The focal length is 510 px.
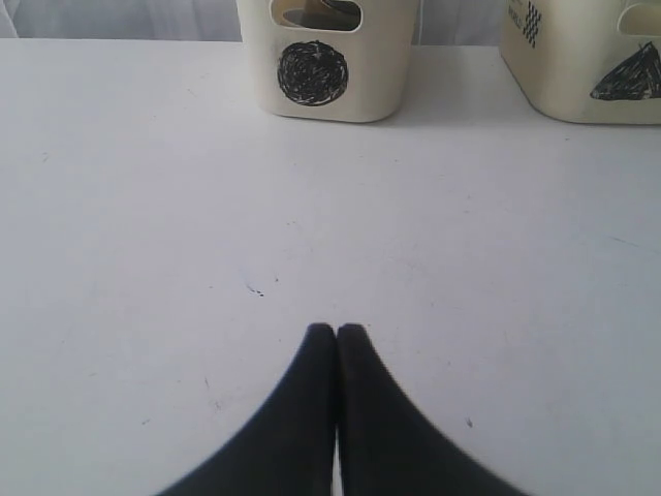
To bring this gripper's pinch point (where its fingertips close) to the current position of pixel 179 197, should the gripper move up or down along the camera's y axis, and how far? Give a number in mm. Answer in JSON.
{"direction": "up", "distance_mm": 54}

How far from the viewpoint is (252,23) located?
0.443 metres

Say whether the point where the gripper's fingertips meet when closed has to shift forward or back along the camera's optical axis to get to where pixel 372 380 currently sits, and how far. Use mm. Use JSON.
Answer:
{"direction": "back", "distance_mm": 31}

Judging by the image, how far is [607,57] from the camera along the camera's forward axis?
43.8 cm

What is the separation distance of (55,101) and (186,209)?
253 mm

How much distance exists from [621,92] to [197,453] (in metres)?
0.451

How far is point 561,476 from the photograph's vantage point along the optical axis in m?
0.238

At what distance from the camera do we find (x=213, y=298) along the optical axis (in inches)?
12.67

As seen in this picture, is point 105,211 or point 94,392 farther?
point 105,211

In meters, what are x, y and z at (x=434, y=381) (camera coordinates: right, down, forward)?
(0.057, 0.085, 0.277)

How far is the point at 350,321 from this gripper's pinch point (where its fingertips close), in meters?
0.192

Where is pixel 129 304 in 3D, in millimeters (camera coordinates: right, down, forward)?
(-123, 49, 316)

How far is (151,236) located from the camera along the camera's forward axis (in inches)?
14.53

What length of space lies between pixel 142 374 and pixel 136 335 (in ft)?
0.094

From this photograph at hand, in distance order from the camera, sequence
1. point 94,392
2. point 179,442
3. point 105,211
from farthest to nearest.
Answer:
point 105,211, point 94,392, point 179,442

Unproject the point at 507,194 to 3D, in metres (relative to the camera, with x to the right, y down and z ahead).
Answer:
(0.147, -0.025, 0.419)

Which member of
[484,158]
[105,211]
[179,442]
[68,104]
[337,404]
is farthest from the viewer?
[68,104]

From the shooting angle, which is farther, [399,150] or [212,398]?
[399,150]

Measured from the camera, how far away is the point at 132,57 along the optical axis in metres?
0.629

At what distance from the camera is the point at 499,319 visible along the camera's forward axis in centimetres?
31.4

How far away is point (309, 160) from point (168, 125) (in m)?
0.151

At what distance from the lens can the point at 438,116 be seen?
52.4 cm

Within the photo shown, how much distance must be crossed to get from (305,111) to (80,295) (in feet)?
0.880

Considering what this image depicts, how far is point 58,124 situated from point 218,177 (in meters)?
0.189

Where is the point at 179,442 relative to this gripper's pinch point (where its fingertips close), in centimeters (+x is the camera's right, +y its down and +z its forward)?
(-7.4, 7.3, 12.8)

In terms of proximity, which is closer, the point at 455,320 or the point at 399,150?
the point at 455,320

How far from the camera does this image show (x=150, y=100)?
1.774 ft
